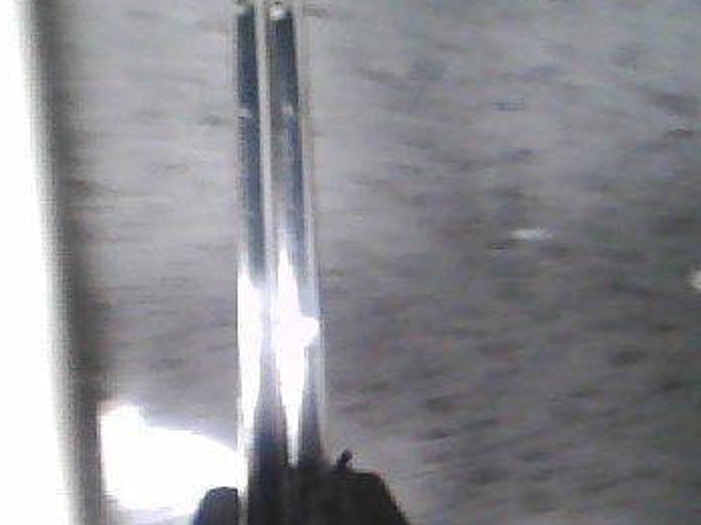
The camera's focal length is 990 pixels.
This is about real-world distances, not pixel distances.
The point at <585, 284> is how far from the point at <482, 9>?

4.8 centimeters

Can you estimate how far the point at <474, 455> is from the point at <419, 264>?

3.4 centimeters

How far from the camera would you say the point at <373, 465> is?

17.1 centimeters

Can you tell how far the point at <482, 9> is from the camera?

16.4 centimeters

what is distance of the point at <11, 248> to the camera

16.8 centimeters

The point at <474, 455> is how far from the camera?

17.0 centimeters

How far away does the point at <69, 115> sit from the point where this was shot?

16.8 centimeters

